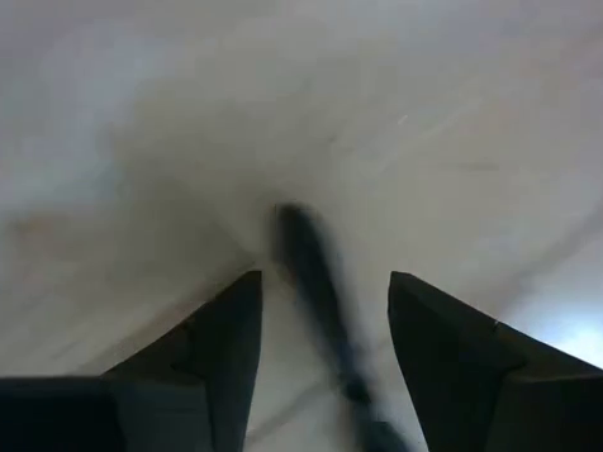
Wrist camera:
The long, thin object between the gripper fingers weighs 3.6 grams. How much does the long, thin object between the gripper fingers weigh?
It weighs 3.6 grams.
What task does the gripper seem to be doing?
Picking up a slender object
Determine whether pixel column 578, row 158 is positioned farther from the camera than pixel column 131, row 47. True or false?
true
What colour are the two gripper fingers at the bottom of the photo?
The gripper fingers are black.
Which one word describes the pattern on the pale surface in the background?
Streaked
